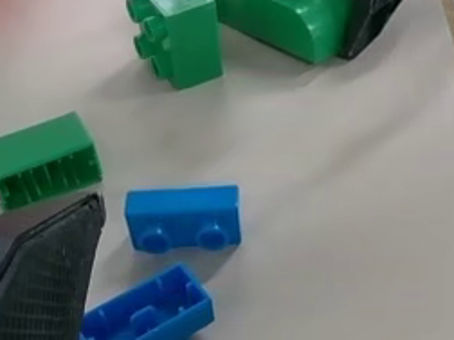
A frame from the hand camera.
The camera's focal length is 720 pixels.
Copying the photo's arrangement of the small green block located at (290,8) and the small blue brick located at (175,218) onto a shelf, which side would the small blue brick located at (175,218) occupy, right or left?
left
From the camera's view, the small green block located at (290,8) is on which side of the small blue brick located at (175,218): right or left?
right
